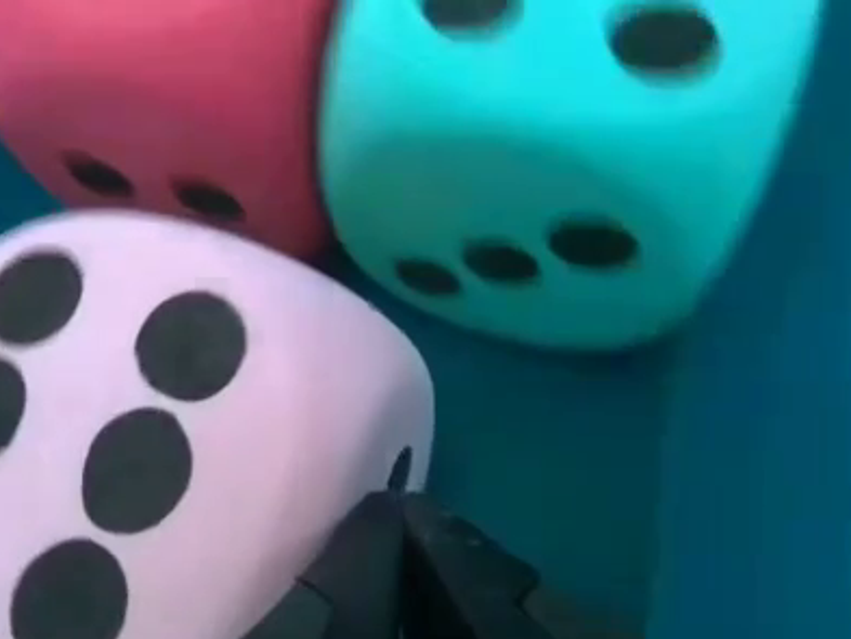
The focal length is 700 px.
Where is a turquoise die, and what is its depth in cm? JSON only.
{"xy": [553, 131], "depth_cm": 11.3}
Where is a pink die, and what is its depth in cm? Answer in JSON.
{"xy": [148, 98], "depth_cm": 13.4}
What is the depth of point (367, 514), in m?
0.10
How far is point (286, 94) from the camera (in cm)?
13.5
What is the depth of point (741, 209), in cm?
11.8
